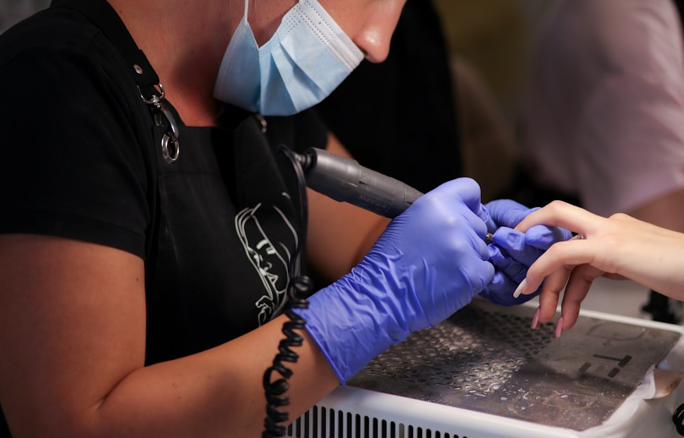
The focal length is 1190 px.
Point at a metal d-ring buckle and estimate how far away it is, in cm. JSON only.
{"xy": [169, 136], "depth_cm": 89.7}
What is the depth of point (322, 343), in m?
0.824
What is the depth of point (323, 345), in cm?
82.4
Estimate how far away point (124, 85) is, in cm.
86.2
